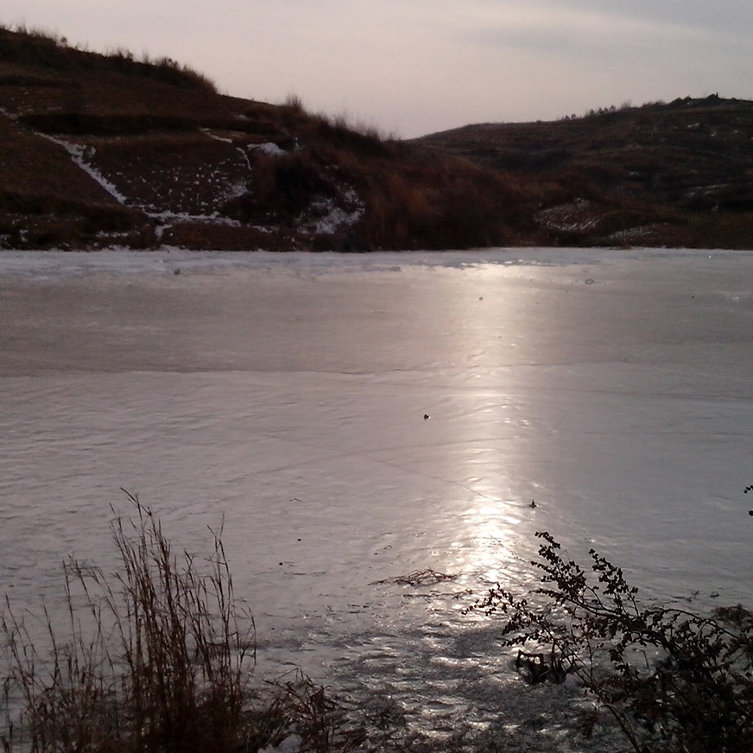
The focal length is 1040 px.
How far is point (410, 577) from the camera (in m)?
3.641
